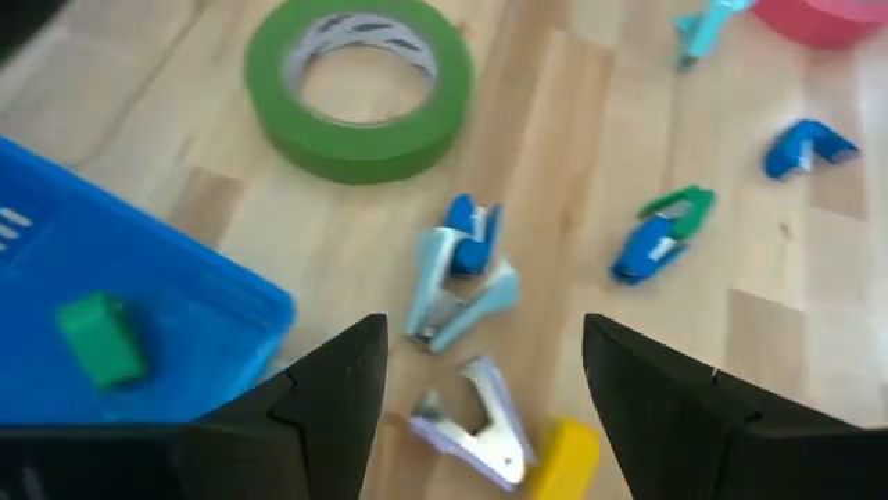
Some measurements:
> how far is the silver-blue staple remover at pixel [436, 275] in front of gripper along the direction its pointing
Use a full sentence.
The axial distance from the jaws to the silver-blue staple remover at pixel [436, 275] is 0.094 m.
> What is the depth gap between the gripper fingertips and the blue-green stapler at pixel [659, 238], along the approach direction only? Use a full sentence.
The forward distance from the fingertips along the gripper's axis to the blue-green stapler at pixel [659, 238] is 0.126 m.
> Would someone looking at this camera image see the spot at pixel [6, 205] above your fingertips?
Yes.
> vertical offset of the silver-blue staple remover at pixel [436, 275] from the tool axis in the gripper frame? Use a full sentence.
The up/down offset of the silver-blue staple remover at pixel [436, 275] from the tool axis, in the tool frame, is 0.024 m down.
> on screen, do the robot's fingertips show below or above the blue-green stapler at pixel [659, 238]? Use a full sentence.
In the image, the robot's fingertips are below the blue-green stapler at pixel [659, 238].
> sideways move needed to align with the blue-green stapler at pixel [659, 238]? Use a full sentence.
Seen from the wrist camera, the blue-green stapler at pixel [659, 238] is offset from the fingertips by 0.100 m to the right.
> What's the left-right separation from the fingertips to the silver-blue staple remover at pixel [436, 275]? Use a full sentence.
I need to move sideways to line up with the silver-blue staple remover at pixel [436, 275], and the move is 0.015 m to the left.
